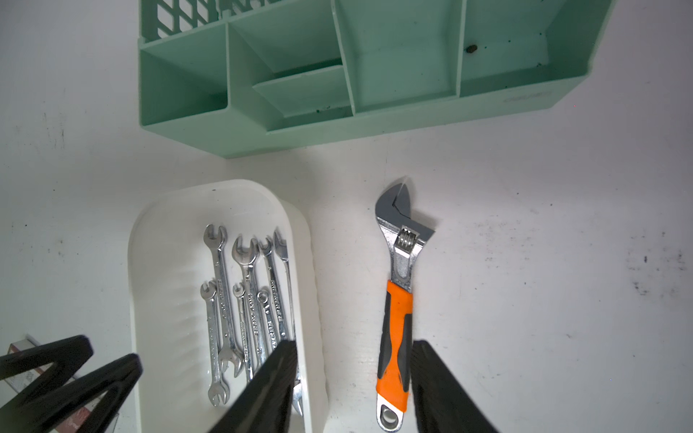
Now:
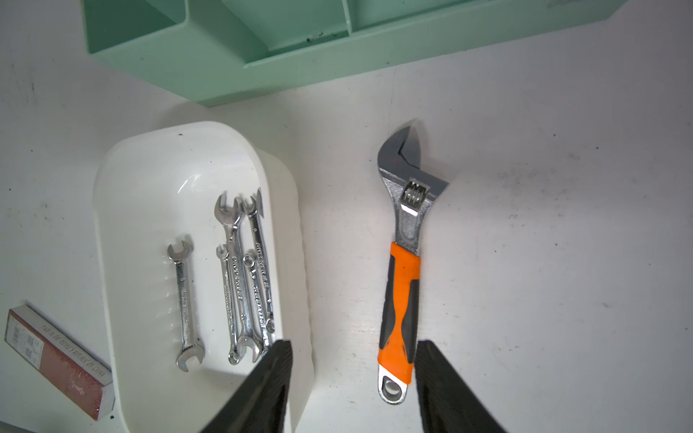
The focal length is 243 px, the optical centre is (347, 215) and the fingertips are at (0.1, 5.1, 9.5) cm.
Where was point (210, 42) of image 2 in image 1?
[244, 120]
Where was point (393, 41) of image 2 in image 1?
[387, 119]
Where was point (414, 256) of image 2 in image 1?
[407, 292]
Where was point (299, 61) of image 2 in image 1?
[311, 130]
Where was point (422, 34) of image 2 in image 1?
[410, 115]
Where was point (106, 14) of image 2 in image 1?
[157, 93]
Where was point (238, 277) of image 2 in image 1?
[254, 313]
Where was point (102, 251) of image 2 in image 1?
[136, 293]
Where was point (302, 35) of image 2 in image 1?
[313, 107]
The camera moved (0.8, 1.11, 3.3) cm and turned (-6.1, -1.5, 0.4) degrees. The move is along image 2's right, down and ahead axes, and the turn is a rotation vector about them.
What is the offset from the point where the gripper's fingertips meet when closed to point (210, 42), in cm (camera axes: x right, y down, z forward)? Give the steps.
In image 1: (244, 120)
Lens distortion: small
With the camera's turn undone = (244, 120) rotated by (6.1, 1.5, -0.4) degrees = (246, 91)
Shift in y = 91 - 42 = 49 px
Pixels from centre = 91 - 215 = -124 px
Depth = (focal length × move down - pixels from centre × move ahead) / shift = (243 × 1.11 - (-124) × 3.3) / 49 = (269.73 - (-409.2)) / 49 = 678.93 / 49 = 13.9 cm
Right of the camera ≈ -7.8 cm
Down from the camera ≈ -9.2 cm
Offset = (right, down, depth) - fingertips = (-7.8, -9.2, 13.9) - (0.1, 5.1, 9.5) = (-7.9, -14.3, 4.4) cm
Would closing now pinch that exact spot? no
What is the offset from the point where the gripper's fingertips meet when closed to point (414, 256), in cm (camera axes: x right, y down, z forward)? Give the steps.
In image 1: (407, 292)
Lens distortion: small
With the camera's turn undone = (407, 292) rotated by (6.1, 1.5, -0.4) degrees = (412, 264)
Shift in y = 264 - 256 = 8 px, too small to triangulate
Depth ≈ 18.2 cm
Right of the camera ≈ 5.0 cm
Down from the camera ≈ 2.8 cm
Offset = (right, down, depth) - fingertips = (5.0, 2.8, 18.2) - (0.1, 5.1, 9.5) = (4.9, -2.3, 8.7) cm
Would closing now pinch that exact spot? no
